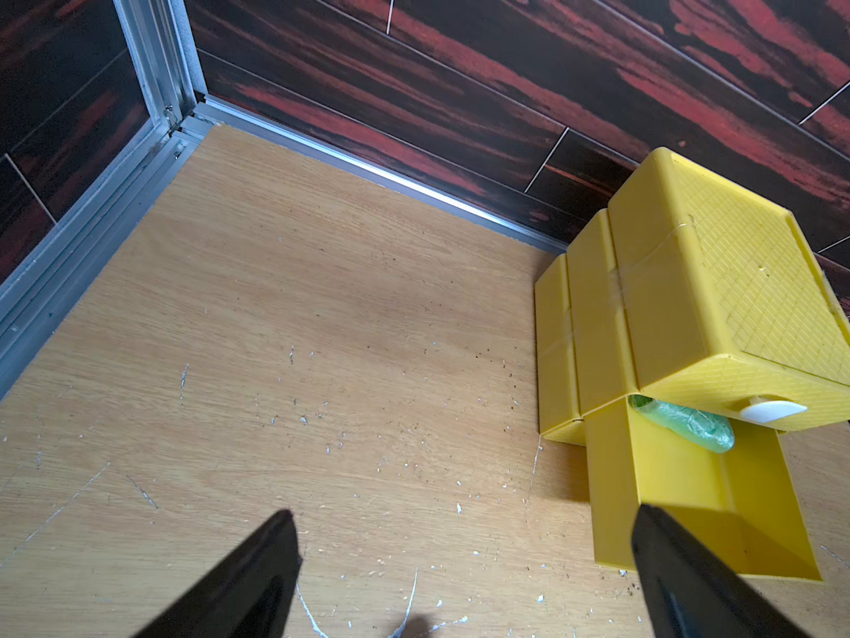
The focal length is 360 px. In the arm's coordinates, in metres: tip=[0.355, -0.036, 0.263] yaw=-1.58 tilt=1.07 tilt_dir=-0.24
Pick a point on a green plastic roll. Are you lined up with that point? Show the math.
Green plastic roll: pixel (705, 428)
Going straight down, the gripper lands at: (344, 550)
Error right in the picture ≈ 0.299 m
Error up in the picture ≈ 0.090 m
Picture right, in the arm's axes = (cos(yaw), sin(yaw)) = (cos(-1.58), sin(-1.58)) = (-0.009, -1.000)
Picture up, in the arm's axes = (-sin(yaw), cos(yaw)) = (1.000, -0.009)
Move = error right · picture right + error up · picture up = 0.299 · (-0.009, -1.000) + 0.090 · (1.000, -0.009) = (0.087, -0.300) m
Target = tip + move = (0.355, -0.036) + (0.087, -0.300) = (0.442, -0.336) m
Length of the move = √(0.087² + (-0.300)²) = 0.312 m
Lined up (within 0.02 m)? 0.312 ≥ 0.02, so no
